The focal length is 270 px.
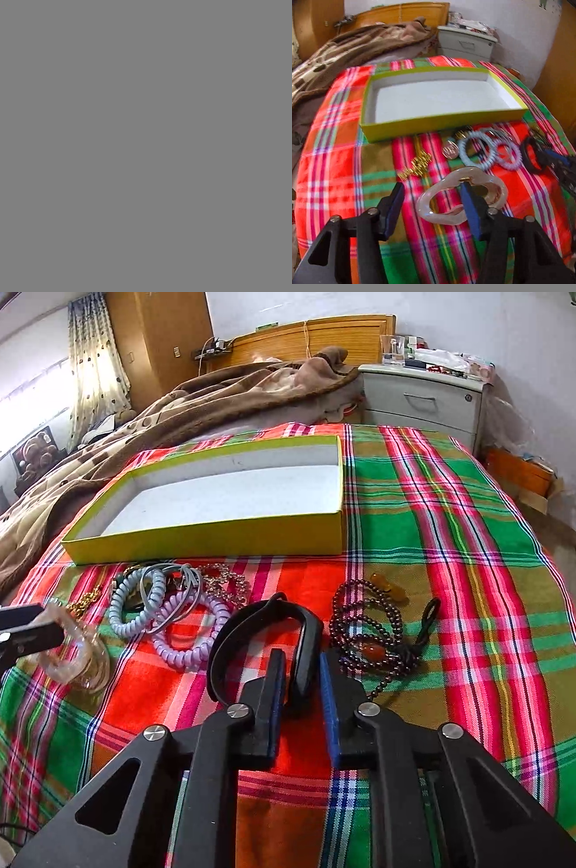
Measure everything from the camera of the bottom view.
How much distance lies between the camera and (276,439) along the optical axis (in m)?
0.264

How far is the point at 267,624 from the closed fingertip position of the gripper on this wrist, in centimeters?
3.1

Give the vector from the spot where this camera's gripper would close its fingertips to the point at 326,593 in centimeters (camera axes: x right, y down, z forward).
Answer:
(1.6, -3.3, 3.1)

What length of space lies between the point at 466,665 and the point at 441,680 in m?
0.017

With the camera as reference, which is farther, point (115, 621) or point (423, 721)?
point (115, 621)

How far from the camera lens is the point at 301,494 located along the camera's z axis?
0.768 ft

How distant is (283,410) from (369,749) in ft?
2.430

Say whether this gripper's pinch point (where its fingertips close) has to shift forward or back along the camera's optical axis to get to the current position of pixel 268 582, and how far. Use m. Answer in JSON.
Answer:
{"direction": "forward", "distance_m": 0.044}

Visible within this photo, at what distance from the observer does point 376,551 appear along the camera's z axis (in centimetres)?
17.6

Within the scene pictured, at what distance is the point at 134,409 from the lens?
1.859 m

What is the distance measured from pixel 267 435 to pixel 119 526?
0.240m

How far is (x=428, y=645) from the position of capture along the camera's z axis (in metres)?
0.126

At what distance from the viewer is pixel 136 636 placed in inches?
6.26

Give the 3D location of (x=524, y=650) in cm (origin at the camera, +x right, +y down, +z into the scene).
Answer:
(13.7, 3.9, 10.9)

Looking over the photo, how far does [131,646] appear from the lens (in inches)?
6.04

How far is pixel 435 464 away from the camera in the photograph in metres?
0.254

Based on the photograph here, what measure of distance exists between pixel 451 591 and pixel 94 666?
221 mm

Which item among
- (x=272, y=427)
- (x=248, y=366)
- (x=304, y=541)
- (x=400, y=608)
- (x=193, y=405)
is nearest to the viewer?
(x=400, y=608)

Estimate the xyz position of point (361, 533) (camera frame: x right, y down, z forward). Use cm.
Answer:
(5.2, -3.4, 19.1)

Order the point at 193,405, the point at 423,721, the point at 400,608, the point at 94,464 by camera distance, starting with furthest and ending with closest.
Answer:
the point at 193,405 > the point at 94,464 > the point at 400,608 > the point at 423,721

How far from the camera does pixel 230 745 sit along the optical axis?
0.062 metres

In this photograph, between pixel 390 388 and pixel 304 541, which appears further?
pixel 390 388

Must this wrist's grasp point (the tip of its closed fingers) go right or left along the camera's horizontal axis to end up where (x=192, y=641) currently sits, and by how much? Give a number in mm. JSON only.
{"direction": "left", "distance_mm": 63}

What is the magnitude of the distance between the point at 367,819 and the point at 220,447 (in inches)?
13.30

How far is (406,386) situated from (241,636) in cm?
87.7

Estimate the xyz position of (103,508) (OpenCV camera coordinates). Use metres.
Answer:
(-0.226, -0.089, 0.271)

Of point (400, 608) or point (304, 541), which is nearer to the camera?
point (400, 608)
